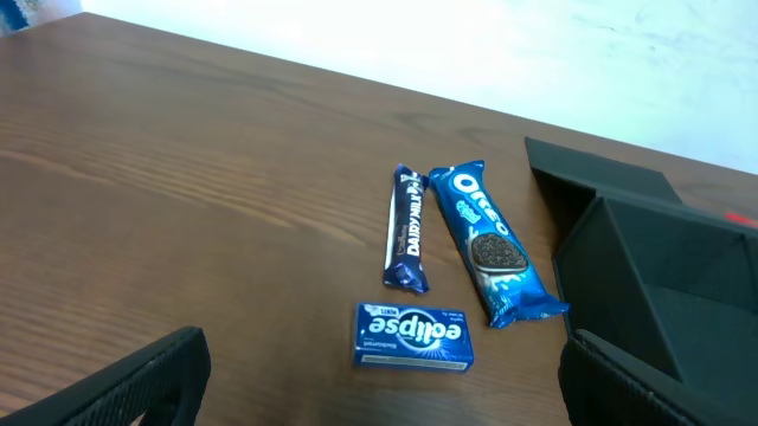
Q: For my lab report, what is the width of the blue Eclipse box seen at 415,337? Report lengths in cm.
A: Maybe 4.0cm.
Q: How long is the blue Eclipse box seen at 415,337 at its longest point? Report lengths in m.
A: Maybe 0.076m.
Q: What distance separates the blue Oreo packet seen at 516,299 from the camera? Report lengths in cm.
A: Roughly 27.0cm from the viewpoint.
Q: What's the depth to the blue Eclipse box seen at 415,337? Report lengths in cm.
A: Approximately 24.6cm.
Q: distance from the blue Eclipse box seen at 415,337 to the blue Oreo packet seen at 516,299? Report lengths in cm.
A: It comes to 8.0cm.
